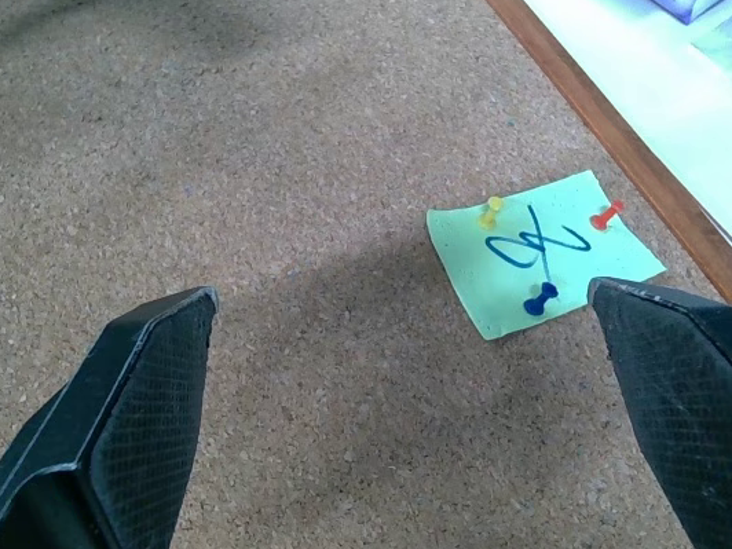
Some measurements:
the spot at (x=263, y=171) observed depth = 20 cm
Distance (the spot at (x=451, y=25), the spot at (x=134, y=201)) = 17 cm
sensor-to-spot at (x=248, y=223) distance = 19 cm
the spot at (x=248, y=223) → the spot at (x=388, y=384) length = 7 cm
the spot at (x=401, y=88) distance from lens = 23 cm
